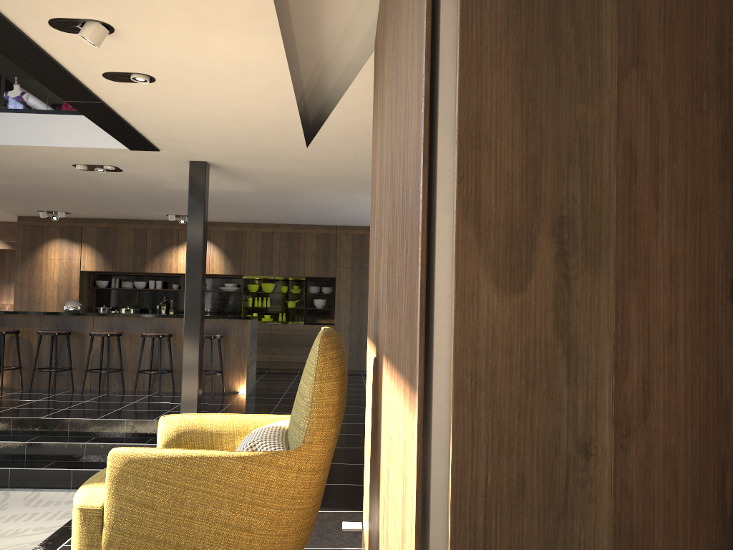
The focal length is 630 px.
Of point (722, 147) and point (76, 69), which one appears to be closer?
point (722, 147)

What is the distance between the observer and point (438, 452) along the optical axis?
118 cm

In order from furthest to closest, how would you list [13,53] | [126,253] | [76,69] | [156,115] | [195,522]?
[126,253]
[156,115]
[76,69]
[13,53]
[195,522]

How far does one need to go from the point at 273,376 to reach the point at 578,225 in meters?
9.90

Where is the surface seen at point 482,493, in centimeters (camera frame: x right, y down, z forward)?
(21, 38, 116)

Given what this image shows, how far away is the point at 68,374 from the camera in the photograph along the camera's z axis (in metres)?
8.52

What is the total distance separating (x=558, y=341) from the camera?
1.18m

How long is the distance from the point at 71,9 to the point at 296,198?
556cm

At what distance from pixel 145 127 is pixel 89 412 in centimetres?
318

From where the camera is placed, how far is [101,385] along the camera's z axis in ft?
28.0

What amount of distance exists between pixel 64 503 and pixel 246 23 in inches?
170

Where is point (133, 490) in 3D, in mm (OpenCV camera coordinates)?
(-799, 710, 2176)

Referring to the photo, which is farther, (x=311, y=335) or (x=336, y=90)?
(x=311, y=335)

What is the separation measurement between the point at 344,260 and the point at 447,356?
1045 centimetres

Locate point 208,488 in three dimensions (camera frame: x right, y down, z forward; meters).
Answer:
(-0.54, 0.70, 2.17)

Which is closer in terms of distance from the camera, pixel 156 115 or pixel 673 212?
pixel 673 212

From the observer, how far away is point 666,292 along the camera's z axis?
3.91 feet

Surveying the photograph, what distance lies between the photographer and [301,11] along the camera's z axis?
394cm

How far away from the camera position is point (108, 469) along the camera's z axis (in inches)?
86.7

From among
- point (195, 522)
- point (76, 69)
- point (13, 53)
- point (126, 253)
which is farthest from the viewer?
point (126, 253)

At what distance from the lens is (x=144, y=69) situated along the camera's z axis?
411cm

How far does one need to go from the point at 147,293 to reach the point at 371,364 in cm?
1015

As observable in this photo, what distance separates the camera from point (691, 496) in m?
1.18
